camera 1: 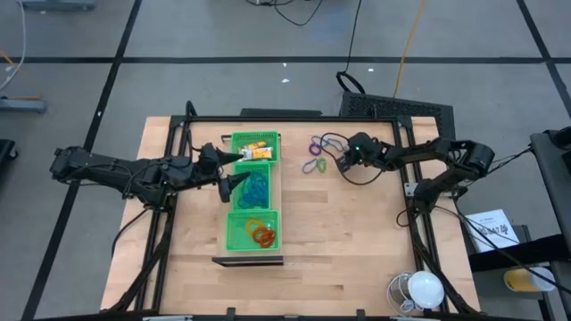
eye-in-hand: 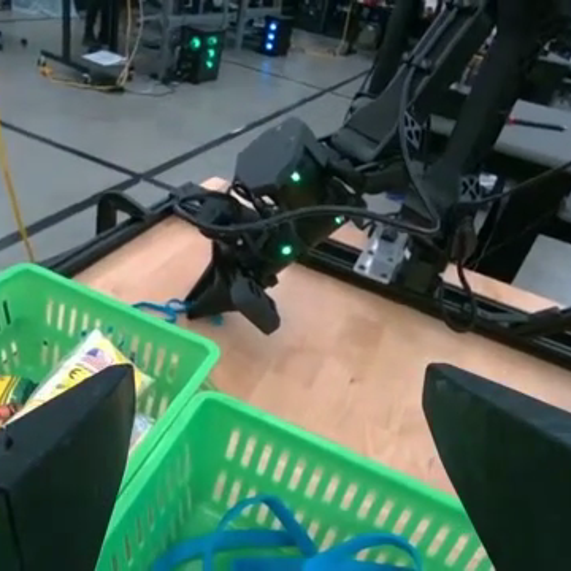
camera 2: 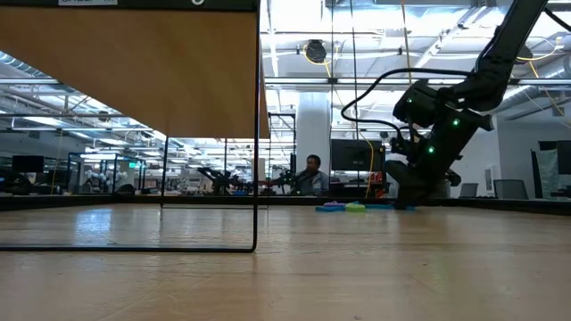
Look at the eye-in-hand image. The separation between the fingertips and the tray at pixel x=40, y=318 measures 182 mm.
